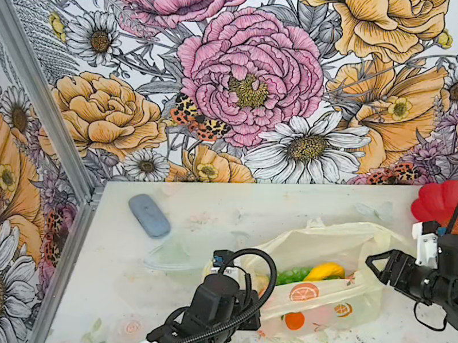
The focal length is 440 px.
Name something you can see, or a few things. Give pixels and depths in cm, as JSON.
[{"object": "blue-grey eraser block", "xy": [150, 217], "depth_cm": 113.0}]
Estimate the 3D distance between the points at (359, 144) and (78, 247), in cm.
78.4
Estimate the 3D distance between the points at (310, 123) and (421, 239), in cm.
45.7
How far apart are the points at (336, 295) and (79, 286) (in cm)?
62.6
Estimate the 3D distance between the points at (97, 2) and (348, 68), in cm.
55.1
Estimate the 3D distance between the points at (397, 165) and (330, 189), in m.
0.198
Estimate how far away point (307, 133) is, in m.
1.133
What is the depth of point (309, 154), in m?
1.193
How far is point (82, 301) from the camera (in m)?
1.016
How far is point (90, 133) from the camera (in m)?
1.134
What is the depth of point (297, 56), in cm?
97.9
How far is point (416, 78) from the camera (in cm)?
102.0
